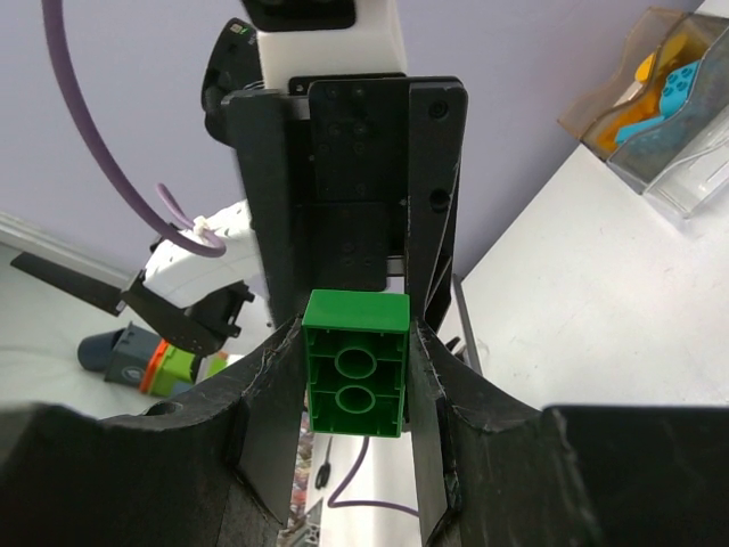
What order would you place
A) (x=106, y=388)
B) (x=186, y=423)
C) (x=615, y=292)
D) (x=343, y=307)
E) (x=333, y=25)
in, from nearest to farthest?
(x=186, y=423)
(x=343, y=307)
(x=333, y=25)
(x=615, y=292)
(x=106, y=388)

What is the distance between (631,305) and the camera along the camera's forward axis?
453 mm

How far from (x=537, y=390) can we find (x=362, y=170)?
43.1 centimetres

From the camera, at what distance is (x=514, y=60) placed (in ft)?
2.068

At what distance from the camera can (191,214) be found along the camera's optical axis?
2.509 feet

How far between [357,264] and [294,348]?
0.098 metres

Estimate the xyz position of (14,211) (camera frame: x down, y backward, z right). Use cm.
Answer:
(-10.5, -77.4, -62.9)

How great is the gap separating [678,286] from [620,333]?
70mm

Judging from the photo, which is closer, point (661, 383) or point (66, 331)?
point (661, 383)

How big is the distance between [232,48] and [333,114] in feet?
0.338

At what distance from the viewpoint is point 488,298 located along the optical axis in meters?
0.706

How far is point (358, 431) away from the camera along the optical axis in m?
0.154

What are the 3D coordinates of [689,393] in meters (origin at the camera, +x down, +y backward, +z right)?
(0.101, -0.364, 0.261)

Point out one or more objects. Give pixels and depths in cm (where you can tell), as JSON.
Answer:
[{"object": "green lego brick", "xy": [355, 362], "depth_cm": 14.3}, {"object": "clear container", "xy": [697, 173]}, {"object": "brown-tinted container", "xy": [638, 51], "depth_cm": 55.8}]

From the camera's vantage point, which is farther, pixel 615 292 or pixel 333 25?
pixel 615 292

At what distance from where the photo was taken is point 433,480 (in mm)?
73

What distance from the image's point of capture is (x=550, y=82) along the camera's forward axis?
645 mm

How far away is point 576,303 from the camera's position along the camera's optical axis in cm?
52.5
